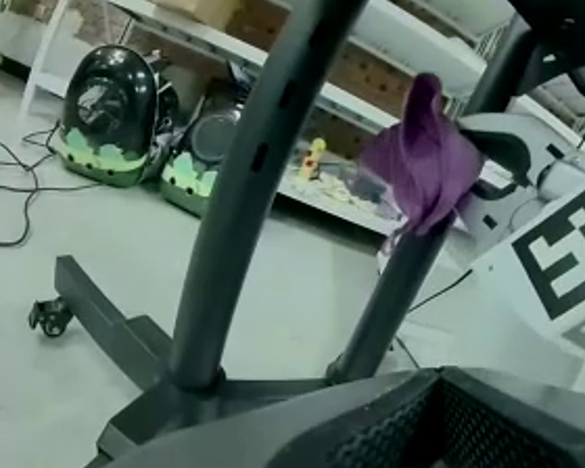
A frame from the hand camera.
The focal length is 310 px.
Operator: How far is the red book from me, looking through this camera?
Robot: I can't find the red book in this picture.
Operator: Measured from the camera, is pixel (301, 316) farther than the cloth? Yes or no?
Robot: yes
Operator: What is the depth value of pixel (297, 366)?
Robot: 61.4 cm
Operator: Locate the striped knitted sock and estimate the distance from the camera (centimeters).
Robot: There isn't a striped knitted sock in this view.
